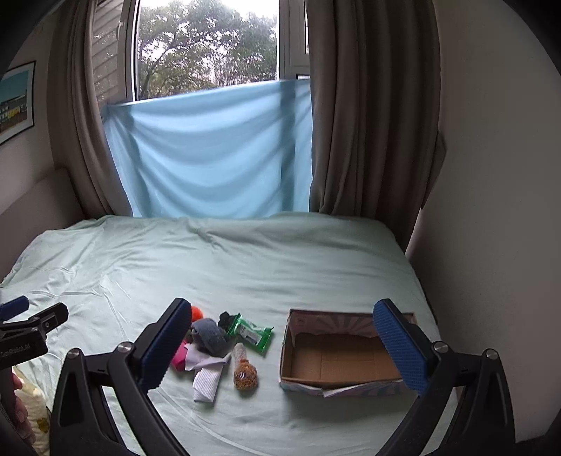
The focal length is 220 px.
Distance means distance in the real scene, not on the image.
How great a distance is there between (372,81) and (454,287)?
2.808 ft

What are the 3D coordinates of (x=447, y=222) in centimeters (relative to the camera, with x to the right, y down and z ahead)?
(66.6, -6.9, 66.4)

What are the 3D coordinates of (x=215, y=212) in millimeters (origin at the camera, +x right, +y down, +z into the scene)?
(-384, -164, 1230)

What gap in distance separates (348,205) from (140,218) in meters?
1.083

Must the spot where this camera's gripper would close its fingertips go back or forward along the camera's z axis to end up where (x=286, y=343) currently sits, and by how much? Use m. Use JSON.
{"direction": "forward", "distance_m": 0.293}

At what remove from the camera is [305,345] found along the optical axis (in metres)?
0.492

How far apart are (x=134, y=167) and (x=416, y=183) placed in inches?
61.99

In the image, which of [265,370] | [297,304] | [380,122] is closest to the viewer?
[265,370]

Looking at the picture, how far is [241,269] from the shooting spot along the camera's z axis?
2.378 feet

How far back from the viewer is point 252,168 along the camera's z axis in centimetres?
107.1

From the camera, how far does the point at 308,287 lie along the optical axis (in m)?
0.653

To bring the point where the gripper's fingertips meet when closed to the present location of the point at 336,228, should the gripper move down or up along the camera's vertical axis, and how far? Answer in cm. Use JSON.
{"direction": "up", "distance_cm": 8.3}

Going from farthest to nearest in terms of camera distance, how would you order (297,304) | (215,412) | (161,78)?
(161,78) → (297,304) → (215,412)

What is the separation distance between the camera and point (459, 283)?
57.2 centimetres

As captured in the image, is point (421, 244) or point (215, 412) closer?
point (215, 412)

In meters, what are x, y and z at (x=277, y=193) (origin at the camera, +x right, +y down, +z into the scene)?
(-0.015, -0.255, 1.154)

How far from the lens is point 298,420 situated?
0.343m

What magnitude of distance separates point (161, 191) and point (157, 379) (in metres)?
1.343

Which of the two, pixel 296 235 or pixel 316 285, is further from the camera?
pixel 296 235

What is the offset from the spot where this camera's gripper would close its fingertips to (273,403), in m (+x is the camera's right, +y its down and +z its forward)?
(-0.017, 0.330, 0.251)

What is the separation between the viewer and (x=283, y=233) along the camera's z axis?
83.0 centimetres

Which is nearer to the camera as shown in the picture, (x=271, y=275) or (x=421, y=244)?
(x=271, y=275)

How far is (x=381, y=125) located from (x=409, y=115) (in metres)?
0.148

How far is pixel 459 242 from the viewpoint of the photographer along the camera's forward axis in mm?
589

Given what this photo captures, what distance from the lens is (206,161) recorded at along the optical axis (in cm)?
105.0

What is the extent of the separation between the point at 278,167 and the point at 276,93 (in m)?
0.389

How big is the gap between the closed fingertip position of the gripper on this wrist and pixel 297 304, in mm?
502
